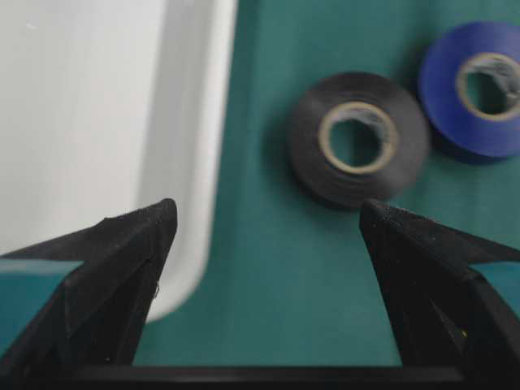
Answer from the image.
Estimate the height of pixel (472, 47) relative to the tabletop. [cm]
roughly 1.7 cm
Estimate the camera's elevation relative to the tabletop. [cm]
roughly 26.0 cm
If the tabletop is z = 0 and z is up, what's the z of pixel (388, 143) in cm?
roughly 1.6 cm
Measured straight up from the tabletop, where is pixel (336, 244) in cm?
roughly 0.0 cm
